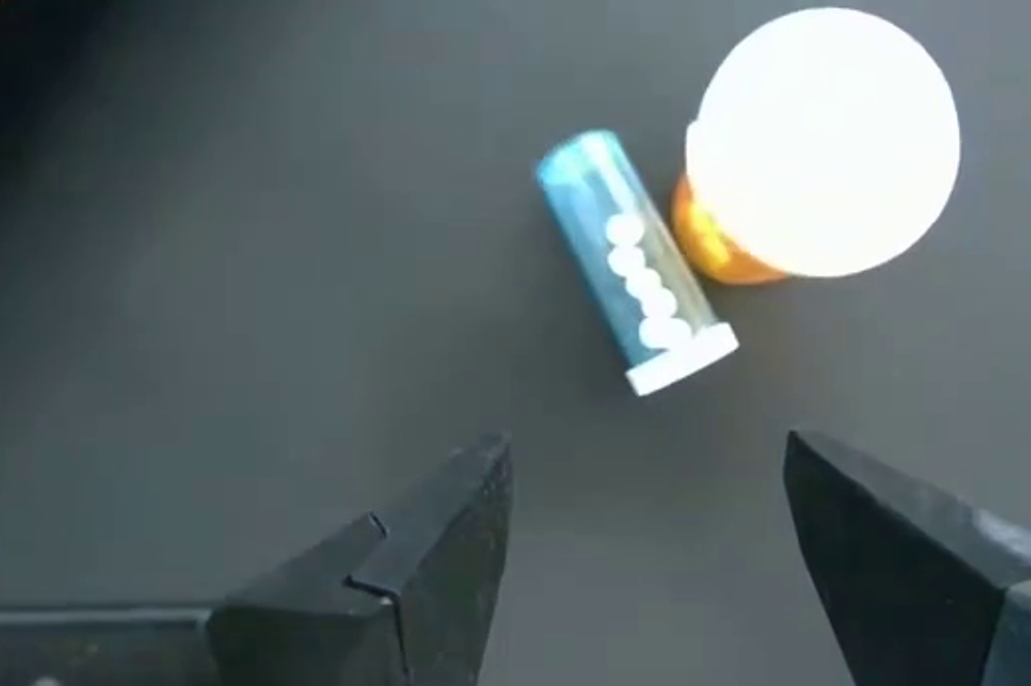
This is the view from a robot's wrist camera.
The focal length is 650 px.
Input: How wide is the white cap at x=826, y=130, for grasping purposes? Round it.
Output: 4 centimeters.
